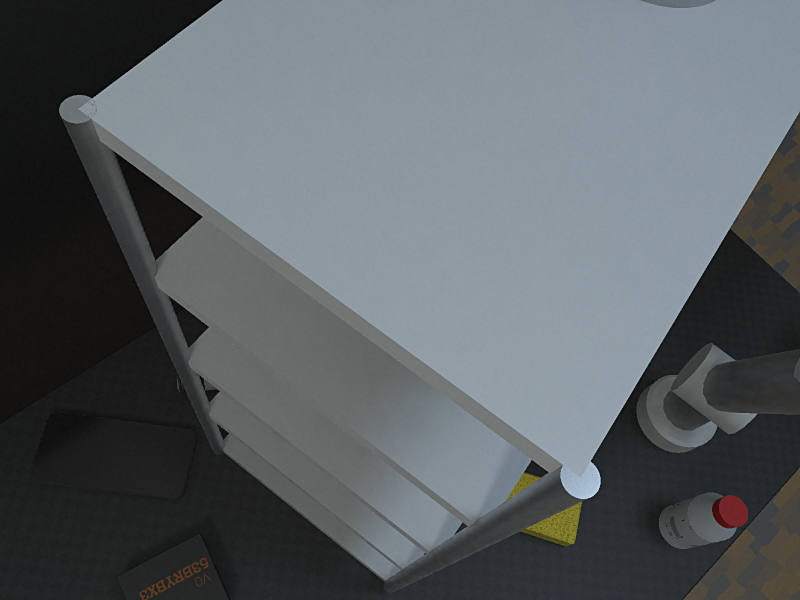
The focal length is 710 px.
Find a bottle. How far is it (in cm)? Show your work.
Pixel: (702, 520)
Endpoints: (697, 496), (709, 543)
Span in the image = sqrt((709 - 697)**2 + (543 - 496)**2) = 49 px
Real span ~ 4.7 cm
Distance from the camera = focal length * real span / span in the image = 710 * 4.7 / 49 = 68.1 cm
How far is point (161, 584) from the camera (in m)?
0.676
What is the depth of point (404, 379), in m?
0.386
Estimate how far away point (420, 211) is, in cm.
27.4
